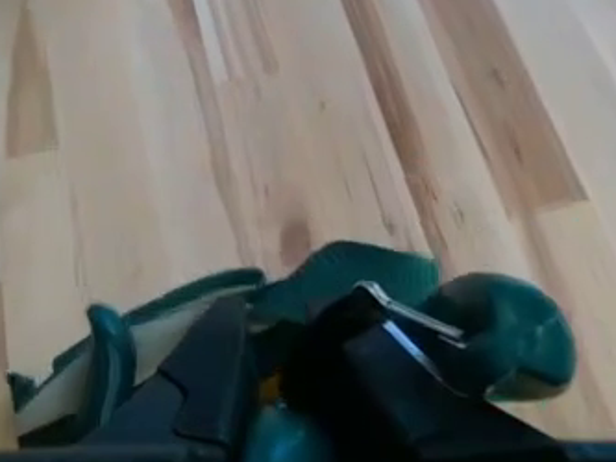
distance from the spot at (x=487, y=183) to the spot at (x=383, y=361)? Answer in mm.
roughly 270 millimeters
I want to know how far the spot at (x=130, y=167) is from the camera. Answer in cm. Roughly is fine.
roughly 32 centimeters
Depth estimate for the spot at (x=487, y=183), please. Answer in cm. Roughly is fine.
roughly 33 centimeters
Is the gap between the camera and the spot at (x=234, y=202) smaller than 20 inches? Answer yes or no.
yes
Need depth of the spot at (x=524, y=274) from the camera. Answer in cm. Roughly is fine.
roughly 32 centimeters
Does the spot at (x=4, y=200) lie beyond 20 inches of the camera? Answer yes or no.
no
